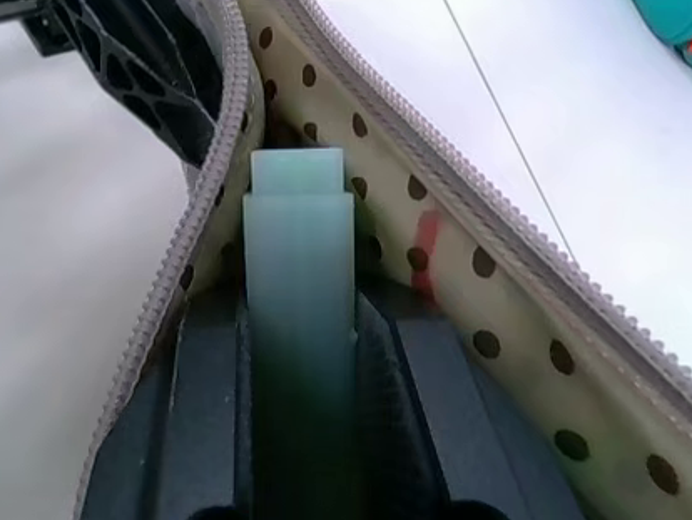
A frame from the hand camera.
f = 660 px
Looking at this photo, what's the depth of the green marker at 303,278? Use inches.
3.5 in.
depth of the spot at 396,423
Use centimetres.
7.1 cm.
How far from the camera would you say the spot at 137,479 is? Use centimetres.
6.0 cm.
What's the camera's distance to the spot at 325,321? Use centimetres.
8.8 cm.
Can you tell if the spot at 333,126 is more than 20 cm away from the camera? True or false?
False.
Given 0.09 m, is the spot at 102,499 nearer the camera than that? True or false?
True.
